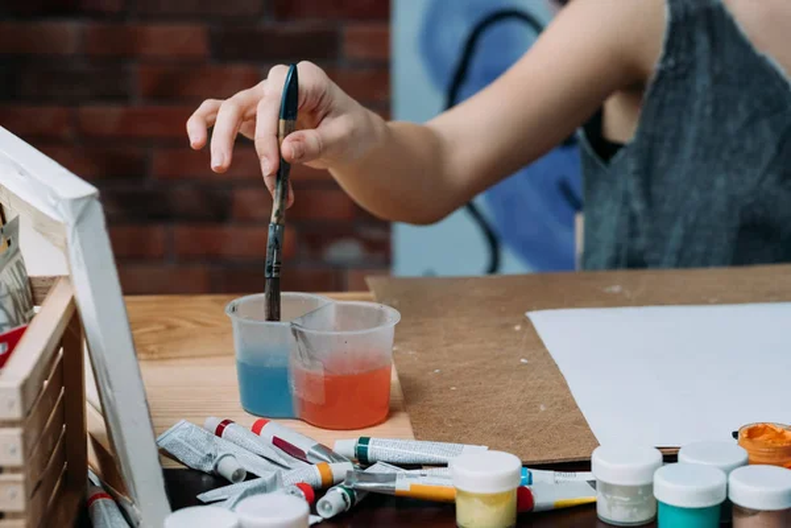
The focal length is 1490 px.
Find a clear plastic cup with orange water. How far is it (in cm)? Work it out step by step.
Position in the image: (343, 364)
Edges: (331, 428), (356, 302)
Size in the image = sqrt((356 - 331)**2 + (428 - 302)**2) = 128 px
Actual size ~ 8.4 cm
Depth = focal length * actual size / size in the image = 1490 * 8.4 / 128 = 97.8 cm
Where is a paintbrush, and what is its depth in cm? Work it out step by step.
Position in the image: (280, 197)
Edges: (269, 318), (293, 65)
Size in the image = sqrt((293 - 269)**2 + (318 - 65)**2) = 254 px
Actual size ~ 17.1 cm
Depth = focal length * actual size / size in the image = 1490 * 17.1 / 254 = 100.3 cm
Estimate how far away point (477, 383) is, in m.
1.06
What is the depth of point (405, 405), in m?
1.02
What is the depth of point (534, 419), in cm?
98.9
